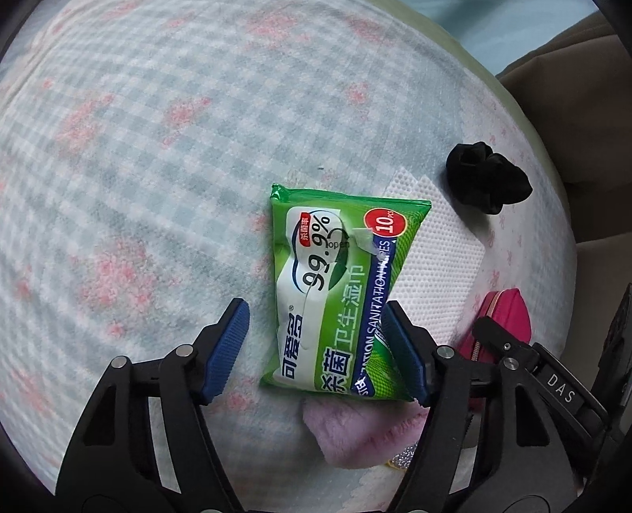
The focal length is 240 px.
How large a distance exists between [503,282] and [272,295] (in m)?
0.22

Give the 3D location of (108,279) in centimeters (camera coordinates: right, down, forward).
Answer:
(-11.0, 2.0, 9.2)

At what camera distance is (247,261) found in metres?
0.12

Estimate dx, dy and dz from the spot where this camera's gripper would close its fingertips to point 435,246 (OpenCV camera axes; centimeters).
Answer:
(8.3, -3.2, 2.4)

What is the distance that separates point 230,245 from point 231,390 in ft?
0.26

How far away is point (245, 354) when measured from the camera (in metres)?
0.11

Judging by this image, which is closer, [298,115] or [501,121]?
[298,115]

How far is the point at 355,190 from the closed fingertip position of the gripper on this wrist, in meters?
0.07

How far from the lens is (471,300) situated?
17.0 cm

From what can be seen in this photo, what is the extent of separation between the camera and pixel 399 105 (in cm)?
16.2

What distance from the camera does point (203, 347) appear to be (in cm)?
7.4

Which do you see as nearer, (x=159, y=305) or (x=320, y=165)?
(x=159, y=305)

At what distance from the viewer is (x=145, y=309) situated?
99 millimetres

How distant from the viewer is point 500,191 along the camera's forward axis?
14.0 cm

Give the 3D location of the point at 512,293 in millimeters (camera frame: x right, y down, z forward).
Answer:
(173, 46, 160)

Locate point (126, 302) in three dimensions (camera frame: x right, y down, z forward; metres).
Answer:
(-0.099, 0.031, 0.095)

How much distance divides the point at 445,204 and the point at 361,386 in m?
0.14

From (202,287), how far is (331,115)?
12.7cm

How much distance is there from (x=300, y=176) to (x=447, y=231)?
0.369ft

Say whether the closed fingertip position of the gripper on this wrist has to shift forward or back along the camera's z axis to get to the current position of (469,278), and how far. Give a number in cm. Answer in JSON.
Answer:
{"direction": "forward", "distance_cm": 3.5}

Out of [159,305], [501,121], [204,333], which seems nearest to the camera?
[204,333]

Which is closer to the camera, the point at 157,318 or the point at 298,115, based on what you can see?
the point at 157,318

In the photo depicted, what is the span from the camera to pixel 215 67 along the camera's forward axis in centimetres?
11.9

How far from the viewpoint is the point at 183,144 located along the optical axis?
0.11m

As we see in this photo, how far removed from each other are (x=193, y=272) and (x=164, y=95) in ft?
0.36

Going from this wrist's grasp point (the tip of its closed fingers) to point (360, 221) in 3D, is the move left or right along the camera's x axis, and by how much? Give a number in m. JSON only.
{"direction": "right", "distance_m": 0.017}

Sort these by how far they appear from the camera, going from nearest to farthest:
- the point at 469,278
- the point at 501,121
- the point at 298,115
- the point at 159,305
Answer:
the point at 159,305 < the point at 298,115 < the point at 469,278 < the point at 501,121
